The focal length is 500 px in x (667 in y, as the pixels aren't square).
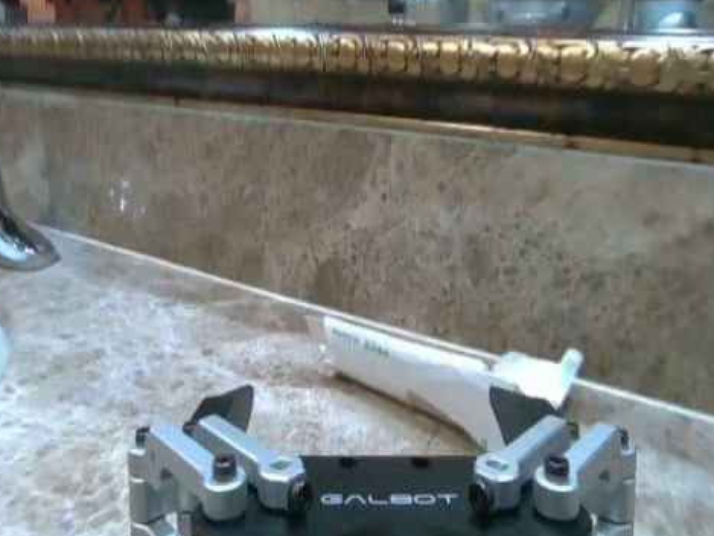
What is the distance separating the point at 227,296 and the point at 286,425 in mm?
168

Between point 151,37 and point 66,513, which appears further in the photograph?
point 151,37

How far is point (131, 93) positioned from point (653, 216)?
0.458 meters

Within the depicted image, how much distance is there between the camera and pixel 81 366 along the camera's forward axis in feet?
1.173

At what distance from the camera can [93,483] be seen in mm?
268

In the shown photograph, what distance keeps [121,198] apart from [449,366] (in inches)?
15.30

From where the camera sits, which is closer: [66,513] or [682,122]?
[66,513]

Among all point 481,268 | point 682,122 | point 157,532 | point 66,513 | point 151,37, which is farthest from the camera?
point 151,37

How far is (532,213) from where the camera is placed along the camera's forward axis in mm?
349

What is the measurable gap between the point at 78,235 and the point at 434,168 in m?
0.424

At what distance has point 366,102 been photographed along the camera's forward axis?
0.381m

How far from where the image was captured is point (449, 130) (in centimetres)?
36.0

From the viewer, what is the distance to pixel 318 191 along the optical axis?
41.5 cm

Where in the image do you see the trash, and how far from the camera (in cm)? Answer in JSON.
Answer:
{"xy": [440, 369], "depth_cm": 29.6}

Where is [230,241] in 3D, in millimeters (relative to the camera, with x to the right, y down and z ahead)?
(-120, -19, 465)

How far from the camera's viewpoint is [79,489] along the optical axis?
265mm

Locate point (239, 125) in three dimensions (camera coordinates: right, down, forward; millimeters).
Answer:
(-105, -95, 434)

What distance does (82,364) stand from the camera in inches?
14.18
